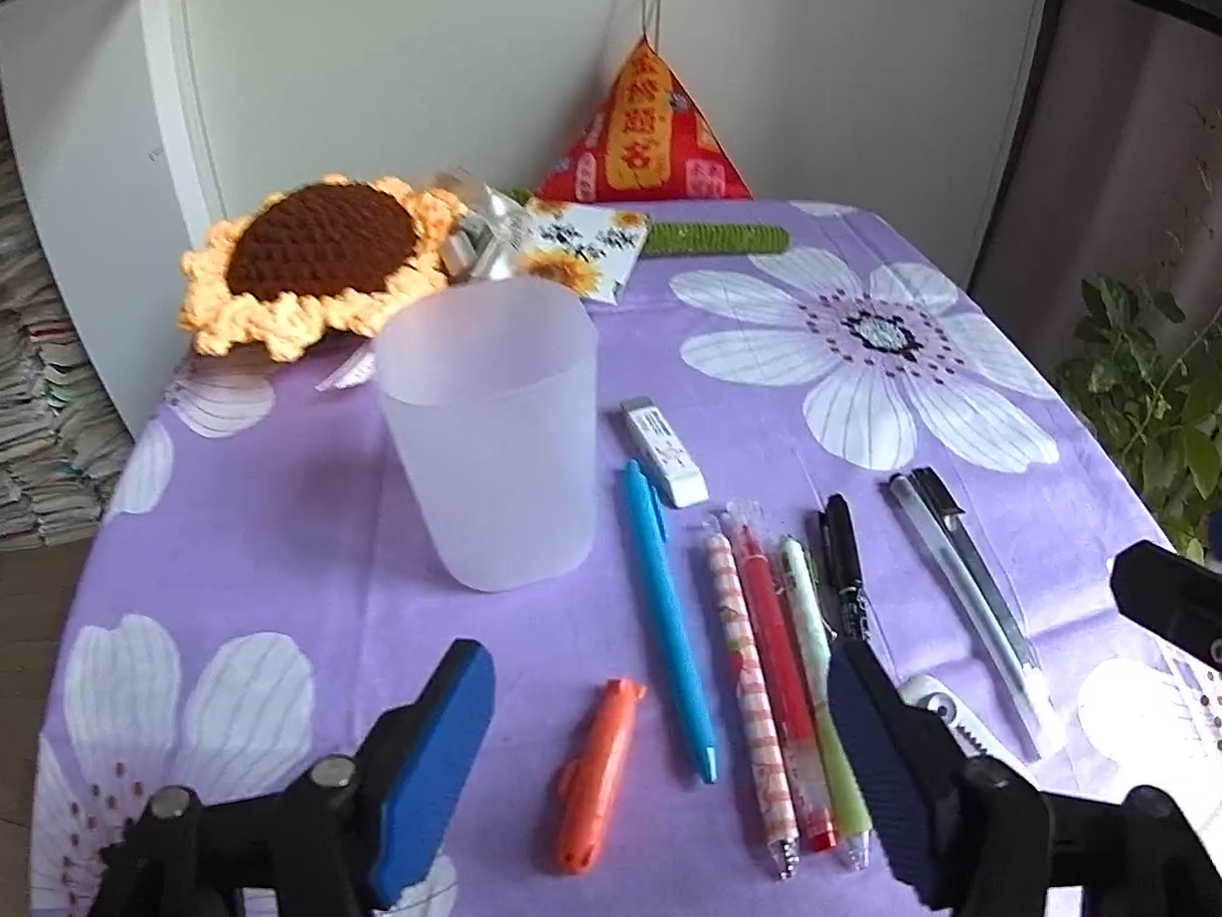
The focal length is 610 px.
> Which object has less sideways clearance from the picture's right border, the frosted plastic cup or the white eraser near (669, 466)?
the white eraser
> From the camera's viewpoint, on which side of the crochet sunflower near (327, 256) is the white eraser not located: left or right?
left
> Scanning the photo from top to bottom, do you reach the crochet sunflower after the white eraser?
no
> Sliding the camera sideways to centre the crochet sunflower, which way should it move, right or left?
left
